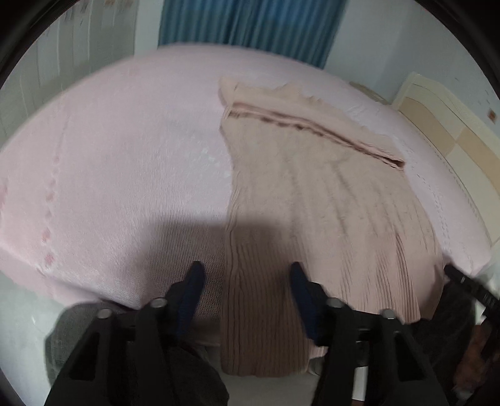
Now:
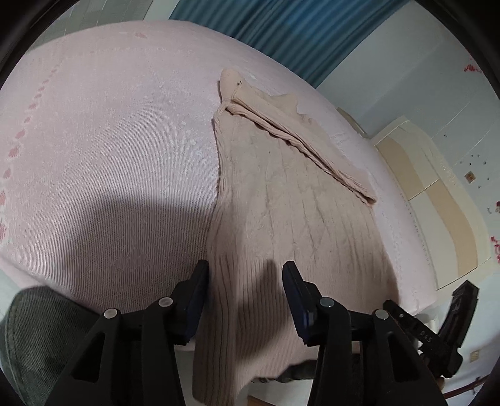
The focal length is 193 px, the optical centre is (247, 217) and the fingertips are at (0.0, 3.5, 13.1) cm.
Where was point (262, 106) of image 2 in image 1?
[264, 102]
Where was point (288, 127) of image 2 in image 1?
[296, 114]
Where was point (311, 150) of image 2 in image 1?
[324, 129]
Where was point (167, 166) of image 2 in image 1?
[185, 177]
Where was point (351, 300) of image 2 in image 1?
[392, 268]
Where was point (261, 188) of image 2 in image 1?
[276, 174]
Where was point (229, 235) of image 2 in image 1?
[249, 223]
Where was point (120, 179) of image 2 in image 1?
[146, 196]
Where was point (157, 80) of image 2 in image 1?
[161, 107]
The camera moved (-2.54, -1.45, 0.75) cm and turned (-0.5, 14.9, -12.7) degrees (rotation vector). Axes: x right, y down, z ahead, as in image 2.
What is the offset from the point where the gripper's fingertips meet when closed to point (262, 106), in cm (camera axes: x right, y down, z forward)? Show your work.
In image 1: (264, 102)
Lens distortion: too large to triangulate
Estimated depth ≈ 27.1 cm
Right of the camera ≈ 2.4 cm
Down from the camera ≈ -17.7 cm
From the fingertips = (right, down, depth) - fingertips = (2.4, -17.7, 27.1) - (0.0, 3.5, 13.1) = (2.4, -21.2, 14.0) cm
Between the fingers? no
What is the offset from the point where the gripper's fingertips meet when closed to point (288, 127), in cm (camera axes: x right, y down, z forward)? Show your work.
In image 1: (296, 114)
Lens distortion: too large to triangulate
Estimated depth ≈ 27.8 cm
Right of the camera ≈ 6.6 cm
Down from the camera ≈ -14.3 cm
From the fingertips = (right, down, depth) - fingertips = (6.6, -14.3, 27.8) - (0.0, 3.5, 13.1) = (6.6, -17.8, 14.7) cm
Between the fingers? no
